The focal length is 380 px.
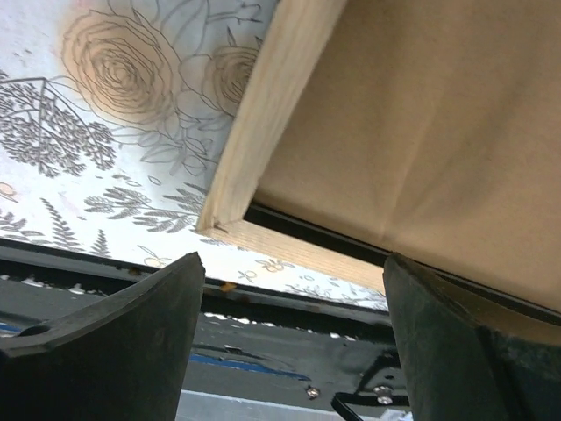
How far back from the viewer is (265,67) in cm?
10.7

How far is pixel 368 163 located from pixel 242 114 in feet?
0.158

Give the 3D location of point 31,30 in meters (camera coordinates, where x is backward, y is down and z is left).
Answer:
(-0.124, -0.058, 0.080)

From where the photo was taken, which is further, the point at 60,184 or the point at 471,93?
the point at 60,184

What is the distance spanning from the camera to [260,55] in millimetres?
105

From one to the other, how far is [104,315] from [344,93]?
0.295 ft

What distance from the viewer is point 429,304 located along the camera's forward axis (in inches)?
3.79

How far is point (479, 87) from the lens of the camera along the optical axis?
0.367 feet

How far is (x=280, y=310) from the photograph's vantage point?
227 mm

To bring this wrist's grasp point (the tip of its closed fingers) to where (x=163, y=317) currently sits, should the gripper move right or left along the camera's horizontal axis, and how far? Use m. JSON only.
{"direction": "left", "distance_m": 0.037}

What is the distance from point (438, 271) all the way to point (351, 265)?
0.043 meters

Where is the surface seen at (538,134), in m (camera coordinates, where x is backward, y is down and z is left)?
(-0.120, -0.025, -0.085)

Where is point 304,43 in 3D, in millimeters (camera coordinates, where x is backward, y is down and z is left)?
(-100, -44, -6)

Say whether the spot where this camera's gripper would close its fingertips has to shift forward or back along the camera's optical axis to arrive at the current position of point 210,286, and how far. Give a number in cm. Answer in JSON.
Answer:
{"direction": "forward", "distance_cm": 7.0}

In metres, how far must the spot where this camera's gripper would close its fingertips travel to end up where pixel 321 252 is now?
0.013

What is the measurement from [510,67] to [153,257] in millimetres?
174

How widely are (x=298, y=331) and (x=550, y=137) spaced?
0.555 feet

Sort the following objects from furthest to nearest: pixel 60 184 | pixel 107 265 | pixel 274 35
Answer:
1. pixel 107 265
2. pixel 60 184
3. pixel 274 35

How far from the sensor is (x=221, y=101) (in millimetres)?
134

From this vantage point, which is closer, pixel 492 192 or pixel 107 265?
pixel 492 192

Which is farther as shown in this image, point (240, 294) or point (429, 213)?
point (240, 294)

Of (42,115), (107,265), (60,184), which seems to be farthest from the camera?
(107,265)

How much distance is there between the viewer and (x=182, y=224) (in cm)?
18.0

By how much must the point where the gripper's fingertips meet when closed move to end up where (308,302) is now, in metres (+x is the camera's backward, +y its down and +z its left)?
(-0.069, 0.033, -0.012)

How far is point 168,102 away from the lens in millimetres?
137

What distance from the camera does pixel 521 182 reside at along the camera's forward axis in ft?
0.437
